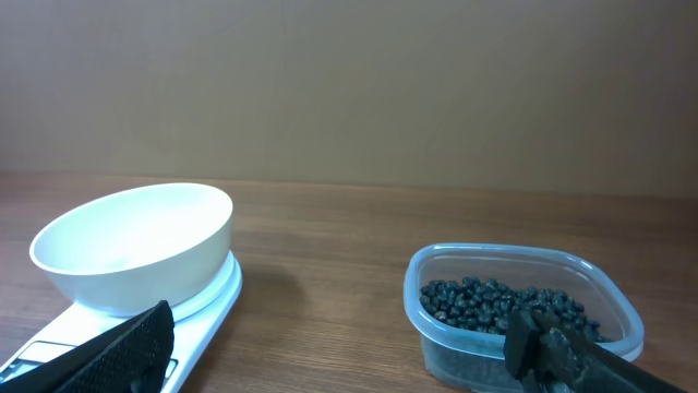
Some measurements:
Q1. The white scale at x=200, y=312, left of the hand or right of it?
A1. left

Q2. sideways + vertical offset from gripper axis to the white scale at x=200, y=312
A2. 136 mm left / 164 mm down

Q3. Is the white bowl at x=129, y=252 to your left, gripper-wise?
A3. yes

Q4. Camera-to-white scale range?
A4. 328 mm

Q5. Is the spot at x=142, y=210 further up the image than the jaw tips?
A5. yes

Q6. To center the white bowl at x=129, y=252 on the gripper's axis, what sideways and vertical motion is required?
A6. 237 mm left / 144 mm down

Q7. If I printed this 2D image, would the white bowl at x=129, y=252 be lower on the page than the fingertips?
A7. no

